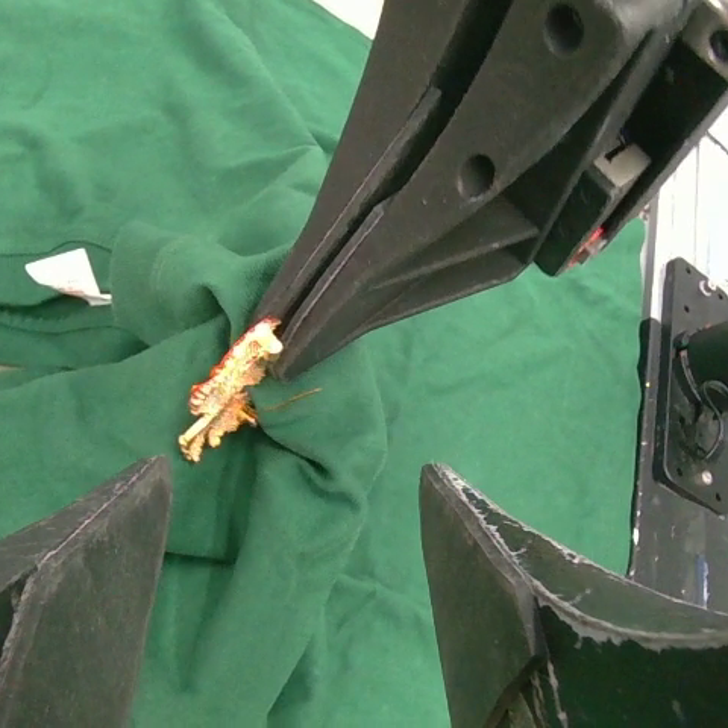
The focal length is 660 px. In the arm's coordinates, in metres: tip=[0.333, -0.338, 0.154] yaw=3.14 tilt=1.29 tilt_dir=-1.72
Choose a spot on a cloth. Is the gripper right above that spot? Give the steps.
Cloth: at (17, 129)
Where the gripper would land: (226, 512)
Gap right in the image ~ -0.082 m
Gap up in the image ~ 0.170 m
Image right, in the arm's axes = (cos(yaw), sin(yaw)) = (cos(3.14), sin(3.14)) = (-1.000, 0.002)
Image up, in the arm's axes = (-sin(yaw), cos(yaw)) = (-0.002, -1.000)
Move = gap right * image right + gap up * image up = -0.082 * (-1.000, 0.002) + 0.170 * (-0.002, -1.000) = (0.082, -0.170) m
Target = tip + move = (0.333, -0.338) + (0.082, -0.170) = (0.415, -0.508) m
Length of the move = sqrt(0.082**2 + (-0.170)**2) = 0.189 m
Lined up (within 0.02 m)? 0.189 >= 0.02, so no
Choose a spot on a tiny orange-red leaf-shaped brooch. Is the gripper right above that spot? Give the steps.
Tiny orange-red leaf-shaped brooch: at (222, 410)
Where the gripper would land: (226, 512)
Gap right in the image ~ -0.012 m
Gap up in the image ~ 0.021 m
Image right, in the arm's axes = (cos(yaw), sin(yaw)) = (cos(3.14), sin(3.14)) = (-1.000, 0.002)
Image up, in the arm's axes = (-sin(yaw), cos(yaw)) = (-0.002, -1.000)
Move = gap right * image right + gap up * image up = -0.012 * (-1.000, 0.002) + 0.021 * (-0.002, -1.000) = (0.012, -0.021) m
Target = tip + move = (0.333, -0.338) + (0.012, -0.021) = (0.345, -0.359) m
Length of the move = sqrt(0.012**2 + (-0.021)**2) = 0.024 m
Lined up (within 0.02 m)? 0.024 >= 0.02, so no
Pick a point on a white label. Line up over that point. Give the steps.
White label: at (61, 272)
Where the gripper would land: (226, 512)
Gap right in the image ~ -0.054 m
Gap up in the image ~ 0.088 m
Image right, in the arm's axes = (cos(yaw), sin(yaw)) = (cos(3.14), sin(3.14)) = (-1.000, 0.002)
Image up, in the arm's axes = (-sin(yaw), cos(yaw)) = (-0.002, -1.000)
Move = gap right * image right + gap up * image up = -0.054 * (-1.000, 0.002) + 0.088 * (-0.002, -1.000) = (0.054, -0.088) m
Target = tip + move = (0.333, -0.338) + (0.054, -0.088) = (0.387, -0.426) m
Length of the move = sqrt(0.054**2 + (-0.088)**2) = 0.103 m
Lined up already (within 0.02 m)? 0.103 >= 0.02, so no
